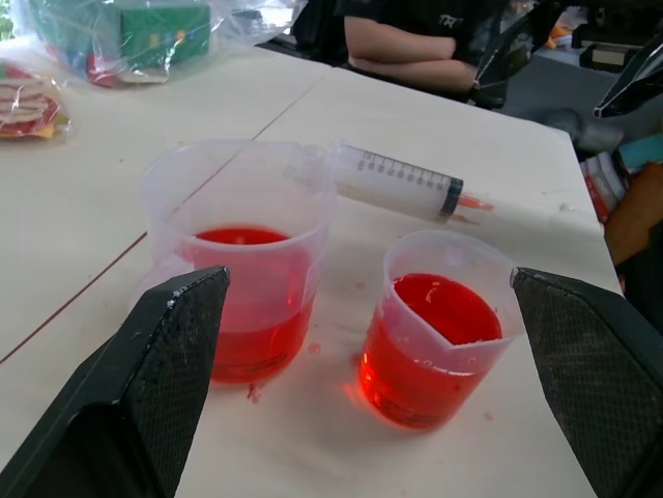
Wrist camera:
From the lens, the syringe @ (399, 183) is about 15.1 inches away.
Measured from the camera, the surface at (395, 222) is 14.8 inches away.
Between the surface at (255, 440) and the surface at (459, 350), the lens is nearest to the surface at (459, 350).
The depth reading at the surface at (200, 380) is 3.1 inches.
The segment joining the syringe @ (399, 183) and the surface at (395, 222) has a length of 1.5 inches.
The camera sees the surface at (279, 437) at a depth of 8.7 inches.
